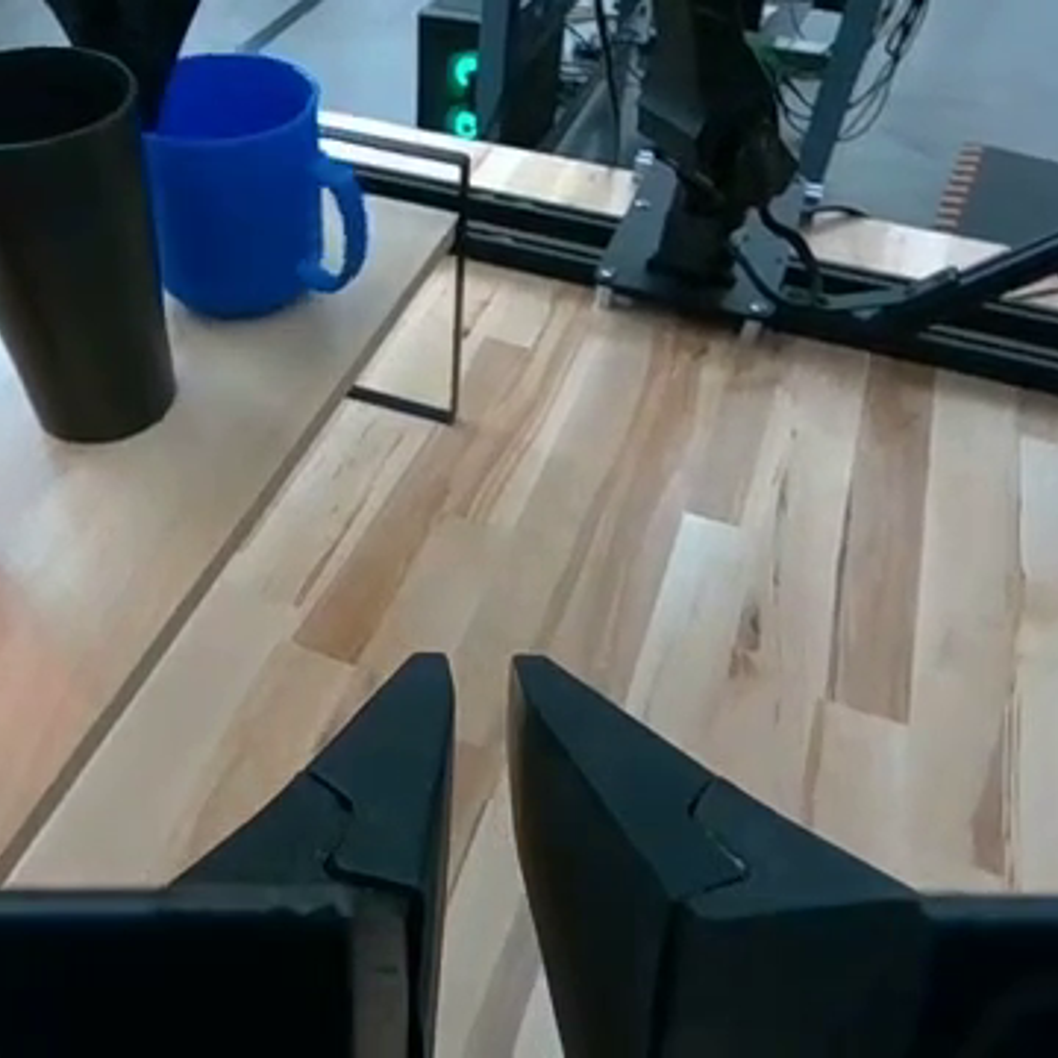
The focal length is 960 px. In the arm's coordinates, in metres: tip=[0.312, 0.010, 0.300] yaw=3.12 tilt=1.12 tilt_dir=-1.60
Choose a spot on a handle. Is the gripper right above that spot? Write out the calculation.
Handle: at (324, 280)
Spot straight below the gripper: below the image
Error right in the image ~ -0.049 m
Error up in the image ~ 0.344 m
Image right, in the arm's axes = (cos(yaw), sin(yaw)) = (cos(3.12), sin(3.12)) = (-1.000, 0.022)
Image up, in the arm's axes = (-sin(yaw), cos(yaw)) = (-0.022, -1.000)
Move = error right * image right + error up * image up = -0.049 * (-1.000, 0.022) + 0.344 * (-0.022, -1.000) = (0.041, -0.345) m
Goal = tip + move = (0.312, 0.010) + (0.041, -0.345) = (0.353, -0.335) m
Distance to move = sqrt(0.041**2 + (-0.345)**2) = 0.347 m
Lined up (within 0.02 m)? 0.347 >= 0.02, so no
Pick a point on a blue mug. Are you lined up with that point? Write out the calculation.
Blue mug: at (239, 163)
Spot straight below the gripper: below the image
Error right in the image ~ -0.080 m
Error up in the image ~ 0.324 m
Image right, in the arm's axes = (cos(yaw), sin(yaw)) = (cos(3.12), sin(3.12)) = (-1.000, 0.022)
Image up, in the arm's axes = (-sin(yaw), cos(yaw)) = (-0.022, -1.000)
Move = error right * image right + error up * image up = -0.080 * (-1.000, 0.022) + 0.324 * (-0.022, -1.000) = (0.073, -0.326) m
Goal = tip + move = (0.312, 0.010) + (0.073, -0.326) = (0.385, -0.316) m
Distance to move = sqrt(0.073**2 + (-0.326)**2) = 0.334 m
Lined up (within 0.02 m)? 0.334 >= 0.02, so no
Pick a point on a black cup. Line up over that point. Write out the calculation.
Black cup: at (19, 119)
Spot straight below the gripper: below the image
Error right in the image ~ -0.149 m
Error up in the image ~ 0.280 m
Image right, in the arm's axes = (cos(yaw), sin(yaw)) = (cos(3.12), sin(3.12)) = (-1.000, 0.022)
Image up, in the arm's axes = (-sin(yaw), cos(yaw)) = (-0.022, -1.000)
Move = error right * image right + error up * image up = -0.149 * (-1.000, 0.022) + 0.280 * (-0.022, -1.000) = (0.143, -0.283) m
Goal = tip + move = (0.312, 0.010) + (0.143, -0.283) = (0.455, -0.273) m
Distance to move = sqrt(0.143**2 + (-0.283)**2) = 0.317 m
Lined up before moving (within 0.02 m)? 0.317 >= 0.02, so no
